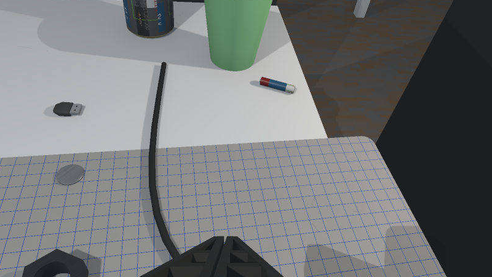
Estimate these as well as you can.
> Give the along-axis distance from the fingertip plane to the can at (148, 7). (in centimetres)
32.7 cm.
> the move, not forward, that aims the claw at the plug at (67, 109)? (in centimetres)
18.5 cm left / 7.2 cm up.
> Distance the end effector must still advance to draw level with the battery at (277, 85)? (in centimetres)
31.0 cm.
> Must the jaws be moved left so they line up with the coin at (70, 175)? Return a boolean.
True
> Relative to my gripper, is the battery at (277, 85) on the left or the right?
Right.
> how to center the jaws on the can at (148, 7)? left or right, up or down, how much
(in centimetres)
12.3 cm left / 20.8 cm up.
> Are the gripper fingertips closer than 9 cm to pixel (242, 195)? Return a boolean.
False
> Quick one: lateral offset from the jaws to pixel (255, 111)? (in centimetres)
1.5 cm right.
